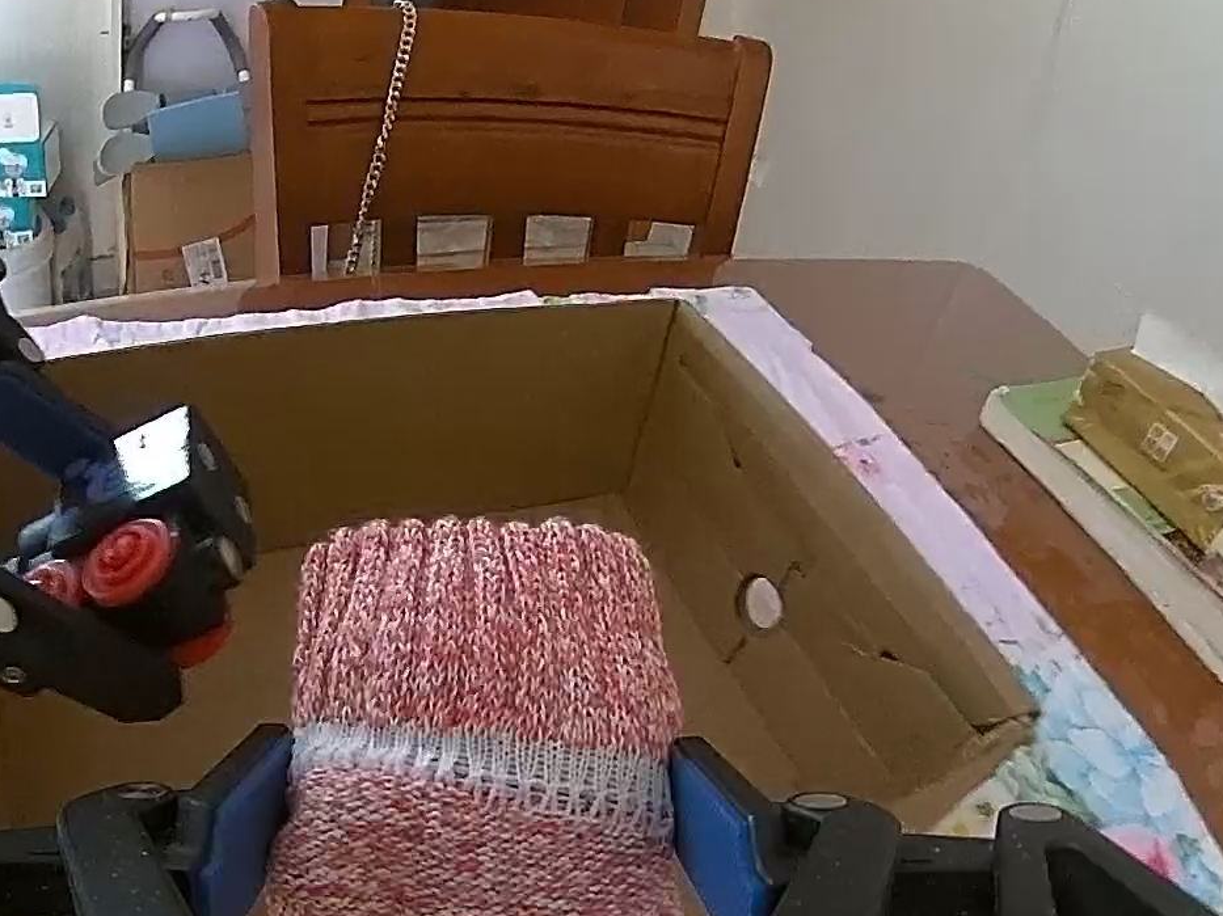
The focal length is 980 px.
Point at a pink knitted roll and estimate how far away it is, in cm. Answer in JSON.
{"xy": [468, 853], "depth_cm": 12.9}
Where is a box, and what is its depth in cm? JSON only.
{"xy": [621, 416], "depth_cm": 40.8}
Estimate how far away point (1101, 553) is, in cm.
48.6
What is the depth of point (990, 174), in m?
1.405
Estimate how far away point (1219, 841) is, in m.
0.345
